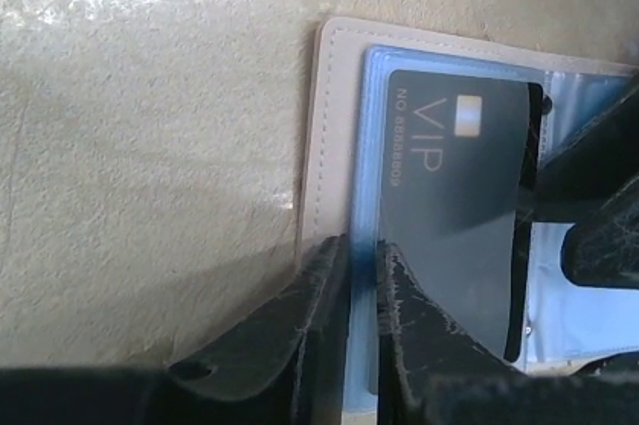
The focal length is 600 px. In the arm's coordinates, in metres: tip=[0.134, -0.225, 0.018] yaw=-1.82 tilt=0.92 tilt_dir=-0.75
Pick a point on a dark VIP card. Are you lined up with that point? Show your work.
Dark VIP card: pixel (464, 134)
Going straight down, the gripper lands at: (361, 253)
Error right in the picture ≈ 0.031 m
Error up in the picture ≈ 0.029 m
Picture right, in the arm's axes = (cos(yaw), sin(yaw)) = (cos(-1.82), sin(-1.82)) = (-0.247, -0.969)
Picture up, in the arm's axes = (-sin(yaw), cos(yaw)) = (0.969, -0.247)
Move = error right × picture right + error up × picture up = 0.031 × (-0.247, -0.969) + 0.029 × (0.969, -0.247) = (0.020, -0.037) m
New position = tip + move = (0.134, -0.225) + (0.020, -0.037) = (0.154, -0.262) m
Length of the move = √(0.020² + (-0.037)²) = 0.042 m
Lined up (within 0.02 m)? 0.042 ≥ 0.02, so no
